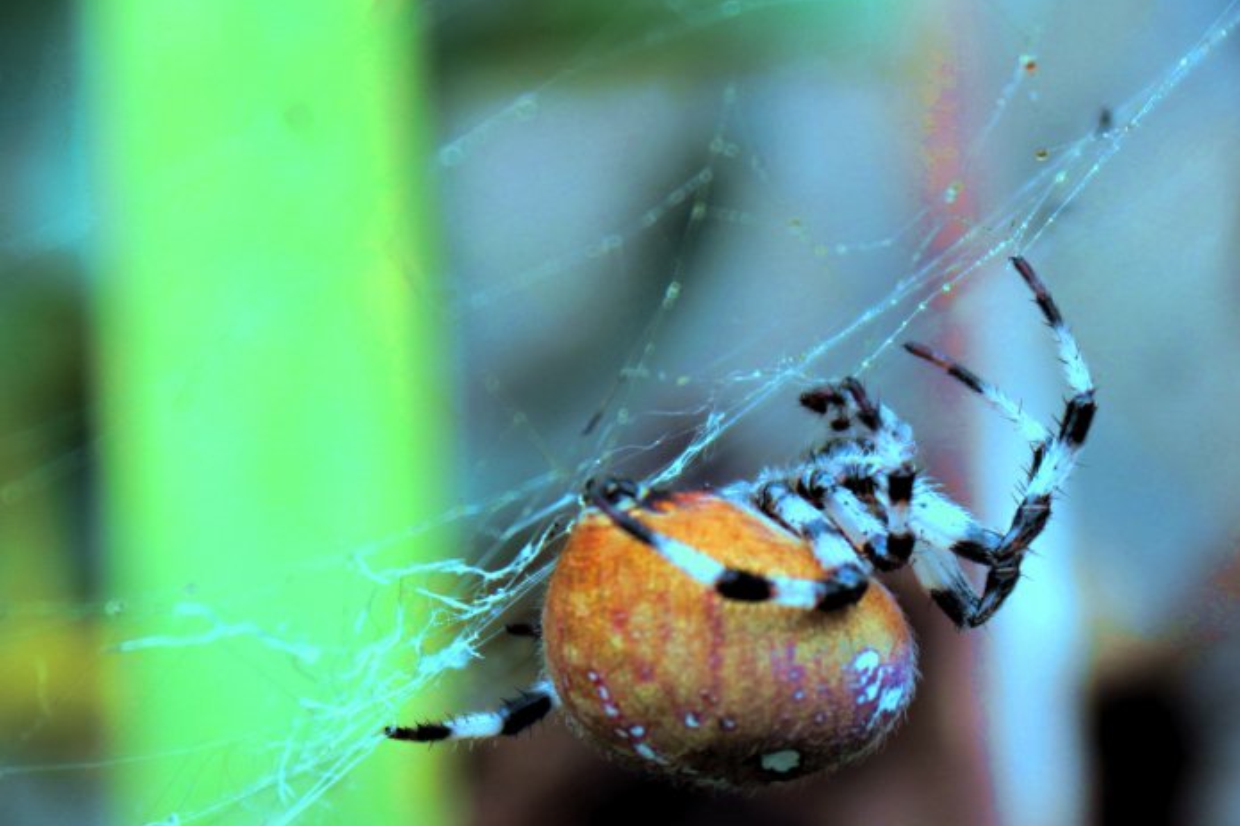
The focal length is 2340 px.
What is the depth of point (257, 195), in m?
0.111
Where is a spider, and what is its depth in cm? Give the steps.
Pixel: (775, 594)
Endpoints: (400, 739), (1091, 413)
Size in pixels = √((1091 − 400)² + (739 − 413)²) = 764 px
True size ≈ 2.6 cm
Distance from the camera = focal length × true size ÷ size in pixels = 2340 × 2.6 ÷ 764 = 8.0 cm
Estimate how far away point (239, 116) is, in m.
0.111
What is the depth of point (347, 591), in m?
0.109
